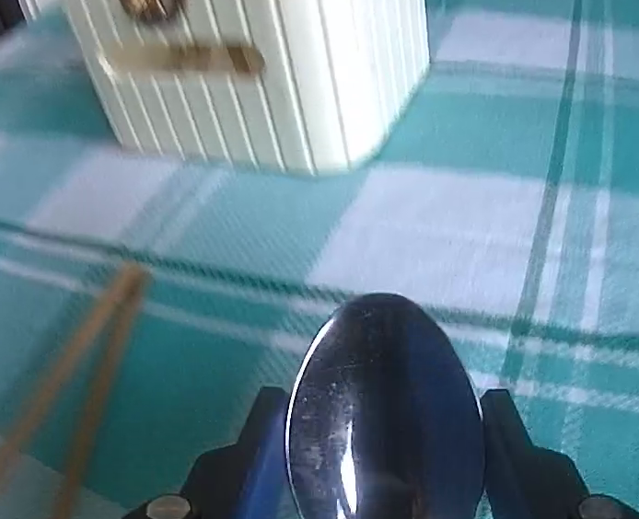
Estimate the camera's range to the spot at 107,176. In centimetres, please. roughly 29.0 centimetres
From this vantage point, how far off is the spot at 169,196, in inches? roughly 10.4 inches
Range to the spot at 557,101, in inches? roughly 10.3 inches
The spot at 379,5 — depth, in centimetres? roughly 22.4 centimetres
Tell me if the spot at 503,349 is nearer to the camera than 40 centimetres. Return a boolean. true
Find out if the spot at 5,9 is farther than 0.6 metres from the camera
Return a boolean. true
